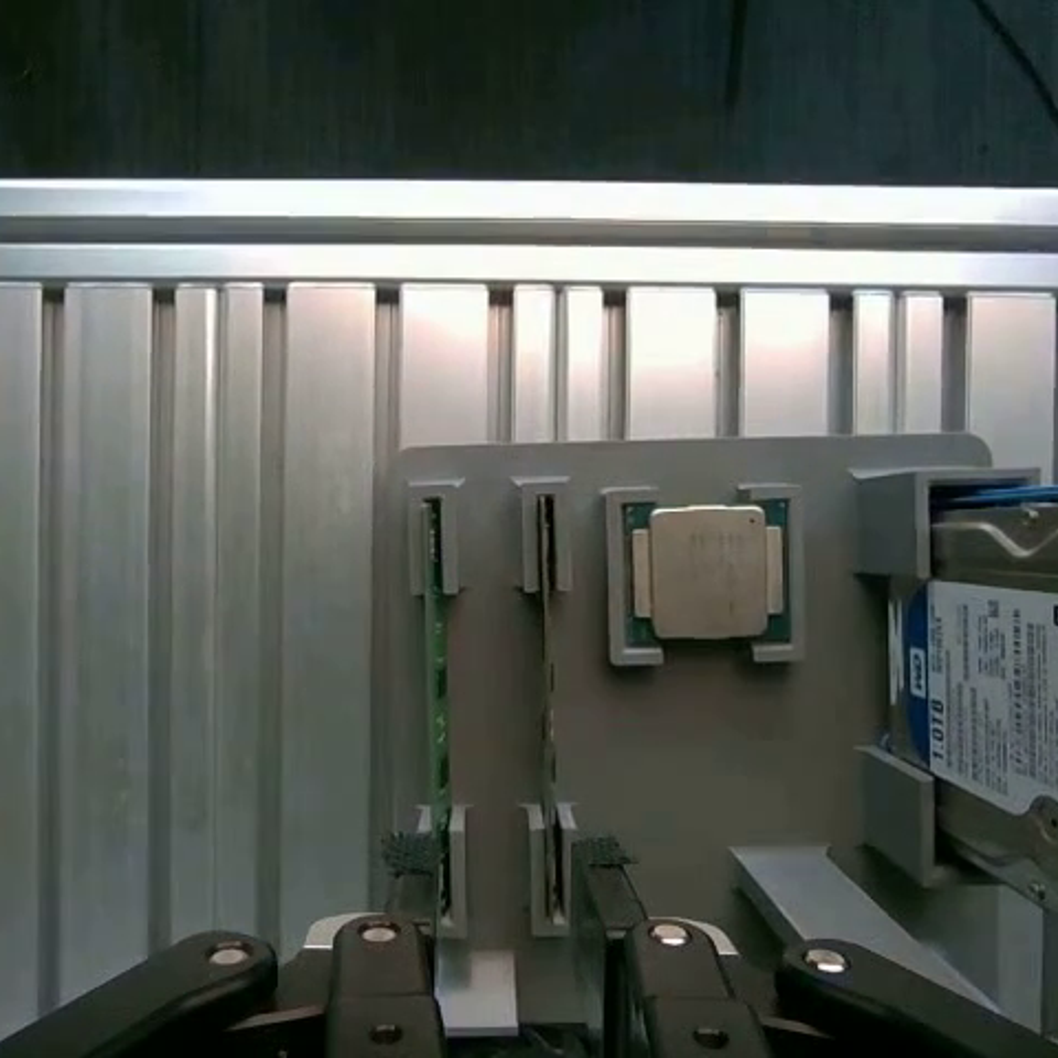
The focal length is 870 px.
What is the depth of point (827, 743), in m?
0.30
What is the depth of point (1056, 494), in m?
0.22
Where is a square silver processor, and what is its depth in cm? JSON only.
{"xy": [708, 549], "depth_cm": 28.3}
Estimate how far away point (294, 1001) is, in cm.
9.8
